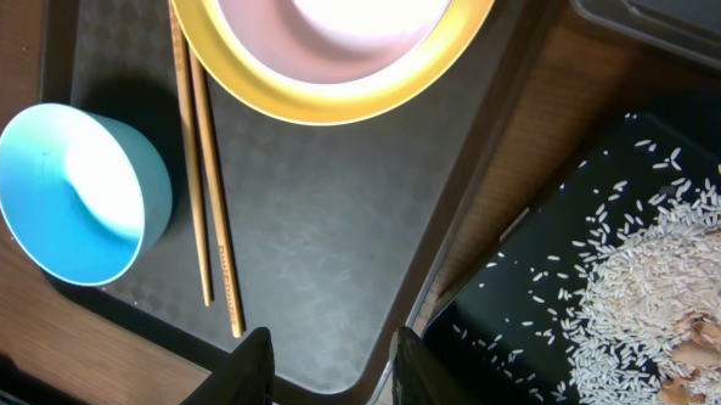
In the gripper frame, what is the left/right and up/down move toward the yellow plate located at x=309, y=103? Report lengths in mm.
You'd move 12 mm left and 35 mm up.
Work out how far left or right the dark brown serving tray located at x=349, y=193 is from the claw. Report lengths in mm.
Around 12 mm right.
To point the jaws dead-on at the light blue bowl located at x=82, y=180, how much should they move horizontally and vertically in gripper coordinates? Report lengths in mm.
You'd move 192 mm left and 29 mm down.
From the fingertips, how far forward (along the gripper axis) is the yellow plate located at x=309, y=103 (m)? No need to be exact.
Roughly 0.17 m.
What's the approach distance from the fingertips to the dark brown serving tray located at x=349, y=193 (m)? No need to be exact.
0.16 m from the fingertips.
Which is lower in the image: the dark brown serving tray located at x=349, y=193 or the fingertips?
The fingertips are lower in the image.
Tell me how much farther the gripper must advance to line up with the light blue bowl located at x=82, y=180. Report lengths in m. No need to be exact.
0.21 m in the pointing direction.
